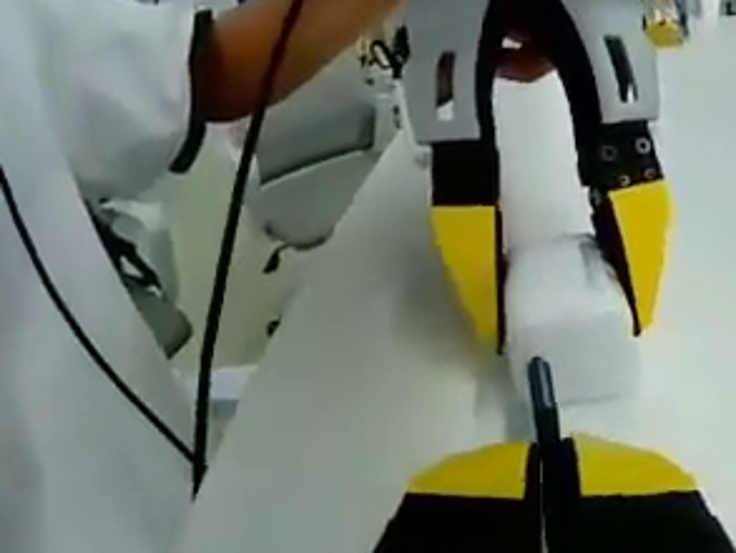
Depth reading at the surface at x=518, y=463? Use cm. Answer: 10.0 cm
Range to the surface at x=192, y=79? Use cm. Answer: 35.1 cm
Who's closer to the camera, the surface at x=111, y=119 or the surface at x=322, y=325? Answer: the surface at x=322, y=325
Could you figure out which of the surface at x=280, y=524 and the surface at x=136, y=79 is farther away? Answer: the surface at x=136, y=79
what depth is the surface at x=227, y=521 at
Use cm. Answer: 14.5 cm
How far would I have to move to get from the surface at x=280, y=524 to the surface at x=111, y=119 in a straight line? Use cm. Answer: 29.2 cm
